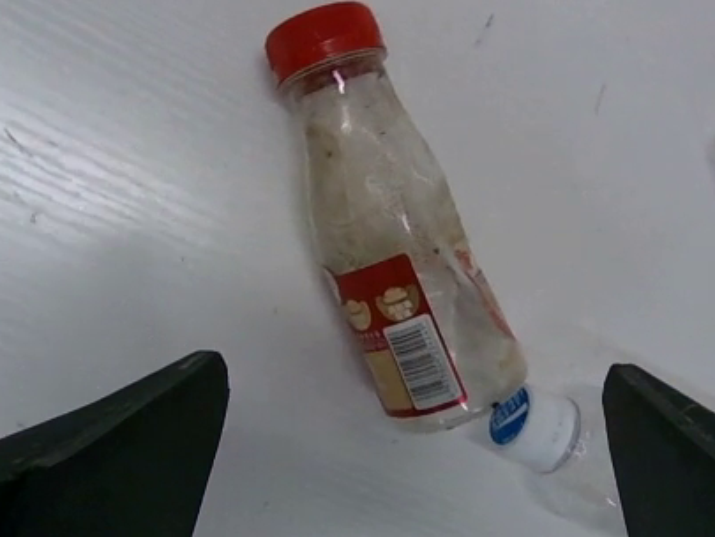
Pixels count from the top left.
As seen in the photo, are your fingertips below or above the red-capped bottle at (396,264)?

Below

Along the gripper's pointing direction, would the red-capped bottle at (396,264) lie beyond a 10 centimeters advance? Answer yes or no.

No

